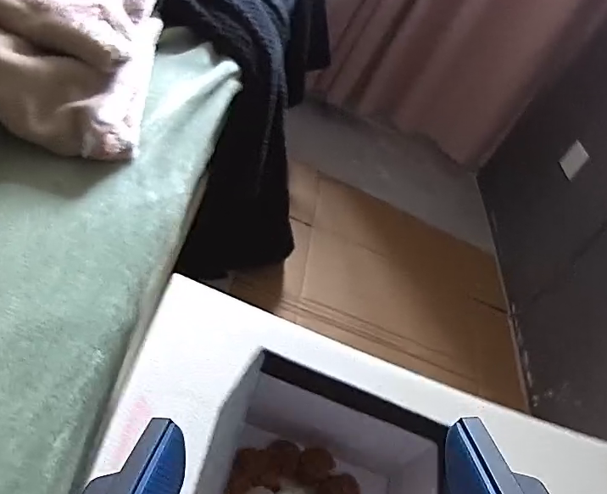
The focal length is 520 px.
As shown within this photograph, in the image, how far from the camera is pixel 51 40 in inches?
12.10

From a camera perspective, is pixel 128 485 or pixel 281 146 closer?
pixel 128 485

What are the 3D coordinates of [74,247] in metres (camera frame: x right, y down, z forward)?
(-0.130, -0.001, 0.277)

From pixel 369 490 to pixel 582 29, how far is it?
4.920 feet

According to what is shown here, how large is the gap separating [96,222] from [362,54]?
1.253 metres

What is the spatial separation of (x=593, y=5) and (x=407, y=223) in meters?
0.862

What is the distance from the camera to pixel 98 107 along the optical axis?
0.324 metres

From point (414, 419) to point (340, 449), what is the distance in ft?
0.135

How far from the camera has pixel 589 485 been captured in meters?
0.308

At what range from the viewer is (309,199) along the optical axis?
119.8 centimetres

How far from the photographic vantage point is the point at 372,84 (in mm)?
1467

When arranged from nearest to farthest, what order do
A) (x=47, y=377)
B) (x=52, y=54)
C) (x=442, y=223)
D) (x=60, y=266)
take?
(x=47, y=377) → (x=60, y=266) → (x=52, y=54) → (x=442, y=223)

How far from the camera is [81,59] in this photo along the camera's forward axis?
328 mm

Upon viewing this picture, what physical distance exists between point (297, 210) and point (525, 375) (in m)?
0.627

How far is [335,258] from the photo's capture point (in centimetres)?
108.4

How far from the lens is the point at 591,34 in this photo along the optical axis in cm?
127.1

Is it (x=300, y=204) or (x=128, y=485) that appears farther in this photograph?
(x=300, y=204)

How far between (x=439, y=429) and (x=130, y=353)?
167 mm

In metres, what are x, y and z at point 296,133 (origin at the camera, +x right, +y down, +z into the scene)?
(-0.020, -0.306, 1.387)

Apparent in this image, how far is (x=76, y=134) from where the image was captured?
0.313 meters

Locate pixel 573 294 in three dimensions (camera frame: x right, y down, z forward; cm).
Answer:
(58.8, 9.4, 102.8)

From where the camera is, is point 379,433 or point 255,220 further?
point 255,220

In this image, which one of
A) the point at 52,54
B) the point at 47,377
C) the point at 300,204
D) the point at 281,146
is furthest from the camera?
the point at 300,204
